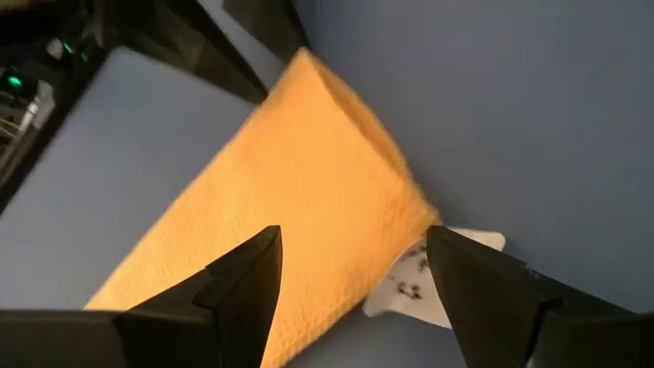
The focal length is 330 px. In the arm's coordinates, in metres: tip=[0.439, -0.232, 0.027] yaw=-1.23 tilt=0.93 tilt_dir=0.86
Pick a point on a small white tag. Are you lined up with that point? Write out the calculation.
Small white tag: pixel (407, 290)
Going straight down, the gripper lands at: (390, 257)
Offset right in the picture ≈ 0.004 m
Offset up in the picture ≈ -0.012 m
Picture right, in the arm's axes = (cos(yaw), sin(yaw)) = (cos(-1.23), sin(-1.23)) = (0.334, -0.942)
Picture up, in the arm's axes = (-sin(yaw), cos(yaw)) = (0.942, 0.334)
Move = offset right × picture right + offset up × picture up = 0.004 × (0.334, -0.942) + (-0.012) × (0.942, 0.334) = (-0.010, -0.008) m
Target = tip + move = (0.439, -0.232) + (-0.010, -0.008) = (0.429, -0.240) m
Distance to move = √((-0.010)² + (-0.008)²) = 0.013 m
Lined up (within 0.02 m)? 0.013 < 0.02, so yes
